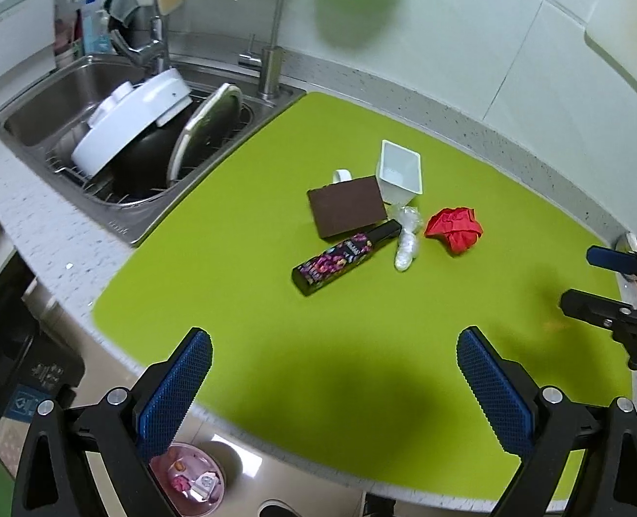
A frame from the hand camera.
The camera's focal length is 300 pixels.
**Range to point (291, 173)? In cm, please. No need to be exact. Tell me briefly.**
Maybe 35 centimetres.

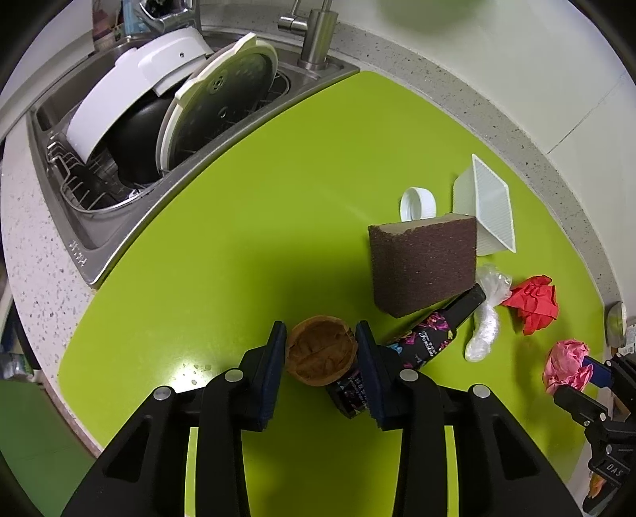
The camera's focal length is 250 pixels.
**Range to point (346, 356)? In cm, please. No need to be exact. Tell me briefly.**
Maybe 11 centimetres.

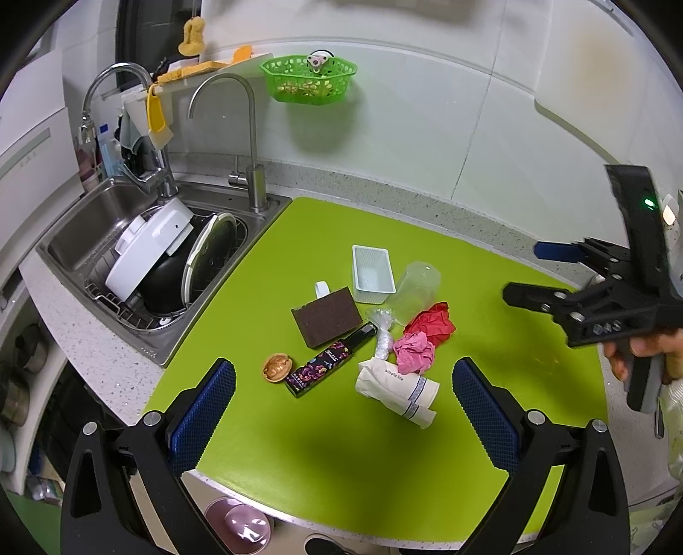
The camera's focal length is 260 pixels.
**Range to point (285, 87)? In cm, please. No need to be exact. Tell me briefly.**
Maybe 31 centimetres.

